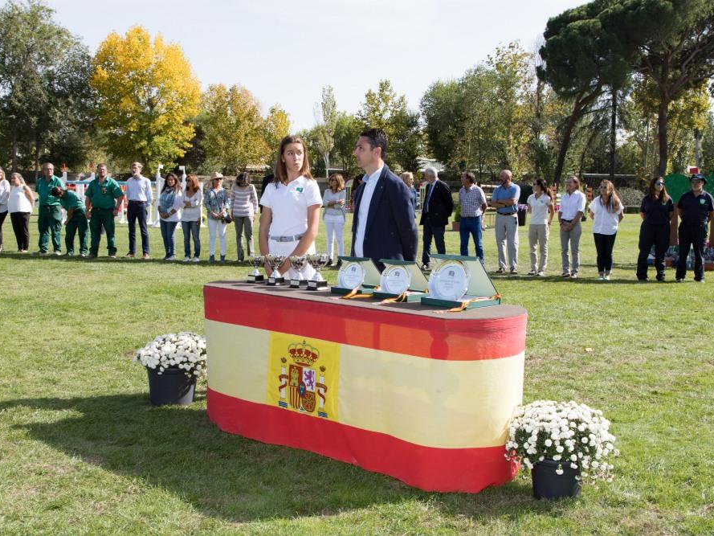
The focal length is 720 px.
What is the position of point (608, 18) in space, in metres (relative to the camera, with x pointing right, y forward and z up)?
(13.97, 40.38, 13.89)

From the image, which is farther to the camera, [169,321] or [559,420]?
[169,321]

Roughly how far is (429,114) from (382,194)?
66.2 m

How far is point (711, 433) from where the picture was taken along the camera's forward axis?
17.1 feet

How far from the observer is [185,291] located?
11.3 metres

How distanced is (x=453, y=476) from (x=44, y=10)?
2764 inches

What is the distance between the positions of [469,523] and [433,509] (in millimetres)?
245

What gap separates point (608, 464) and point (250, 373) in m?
2.42

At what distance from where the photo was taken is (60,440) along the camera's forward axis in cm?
494

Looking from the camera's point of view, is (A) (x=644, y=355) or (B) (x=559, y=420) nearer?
(B) (x=559, y=420)

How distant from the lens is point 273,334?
15.9ft

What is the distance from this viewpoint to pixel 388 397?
14.0 feet

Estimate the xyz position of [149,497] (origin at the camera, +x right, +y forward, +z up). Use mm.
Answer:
(-1171, 4046, -1294)

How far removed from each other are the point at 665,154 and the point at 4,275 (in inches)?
1462

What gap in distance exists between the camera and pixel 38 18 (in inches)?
2484

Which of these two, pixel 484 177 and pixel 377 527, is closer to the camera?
pixel 377 527

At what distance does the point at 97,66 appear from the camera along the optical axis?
189 feet

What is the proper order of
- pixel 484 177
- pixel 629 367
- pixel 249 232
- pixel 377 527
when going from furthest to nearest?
1. pixel 484 177
2. pixel 249 232
3. pixel 629 367
4. pixel 377 527

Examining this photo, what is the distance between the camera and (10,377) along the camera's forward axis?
21.5ft

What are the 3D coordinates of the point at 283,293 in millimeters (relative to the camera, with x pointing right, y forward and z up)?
(-500, 4857, -174)

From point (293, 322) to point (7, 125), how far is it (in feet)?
209

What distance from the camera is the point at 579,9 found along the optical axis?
45158mm

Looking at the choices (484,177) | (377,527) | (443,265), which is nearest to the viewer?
(377,527)
